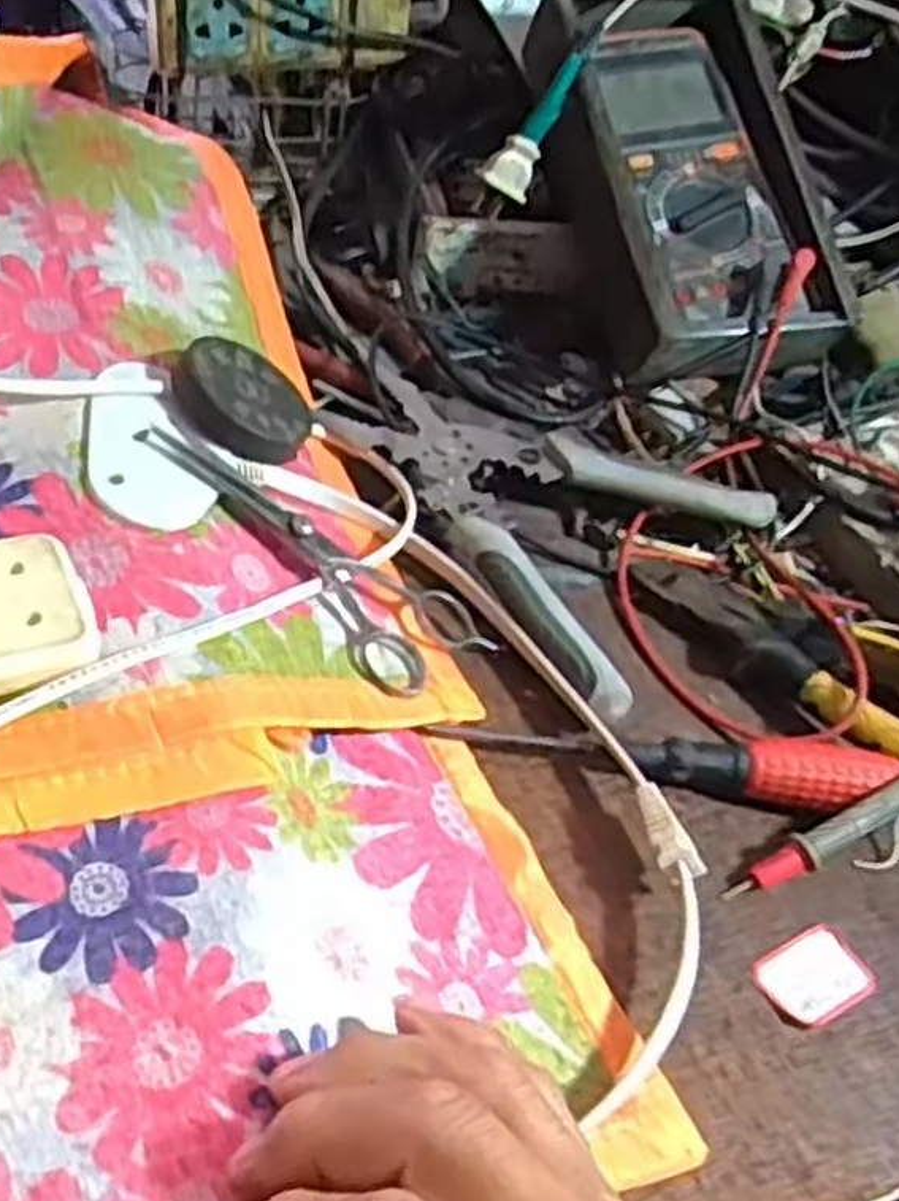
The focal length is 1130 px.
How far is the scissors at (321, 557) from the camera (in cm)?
41.4
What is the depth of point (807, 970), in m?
0.348
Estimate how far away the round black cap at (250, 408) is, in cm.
44.7
